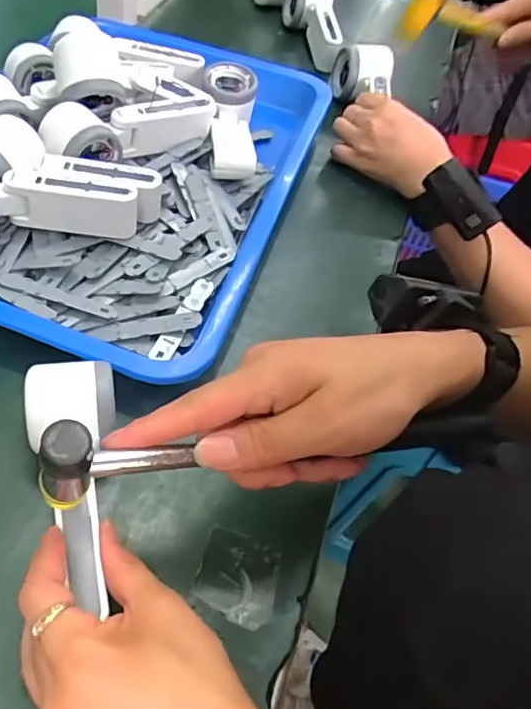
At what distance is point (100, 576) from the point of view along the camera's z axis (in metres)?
0.27

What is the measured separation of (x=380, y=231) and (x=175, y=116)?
22.2cm

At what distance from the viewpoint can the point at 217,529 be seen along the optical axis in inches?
13.64

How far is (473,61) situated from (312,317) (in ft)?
3.39

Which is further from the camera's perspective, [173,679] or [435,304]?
[435,304]

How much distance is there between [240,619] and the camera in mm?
315

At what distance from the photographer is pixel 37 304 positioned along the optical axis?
396mm

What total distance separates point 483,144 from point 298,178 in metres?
0.98

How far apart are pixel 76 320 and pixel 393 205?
364 millimetres

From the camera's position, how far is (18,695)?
26.2cm

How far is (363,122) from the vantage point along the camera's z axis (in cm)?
60.3

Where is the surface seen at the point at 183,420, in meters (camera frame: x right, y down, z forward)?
(-0.042, 0.033, 0.264)

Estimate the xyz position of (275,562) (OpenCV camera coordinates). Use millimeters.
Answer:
(2, 129, 343)

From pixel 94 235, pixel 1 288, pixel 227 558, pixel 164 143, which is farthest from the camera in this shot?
pixel 164 143

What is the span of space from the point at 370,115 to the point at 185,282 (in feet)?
0.94

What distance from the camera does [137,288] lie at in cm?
42.6

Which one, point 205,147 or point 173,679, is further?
point 205,147

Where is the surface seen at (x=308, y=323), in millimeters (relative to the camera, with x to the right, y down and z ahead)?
(29, -24, 488)

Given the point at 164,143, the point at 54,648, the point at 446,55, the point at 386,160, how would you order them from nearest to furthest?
the point at 54,648
the point at 164,143
the point at 386,160
the point at 446,55

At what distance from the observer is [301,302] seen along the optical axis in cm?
50.1

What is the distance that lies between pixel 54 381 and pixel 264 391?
0.15 m

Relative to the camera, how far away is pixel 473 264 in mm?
562

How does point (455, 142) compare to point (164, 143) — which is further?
point (455, 142)
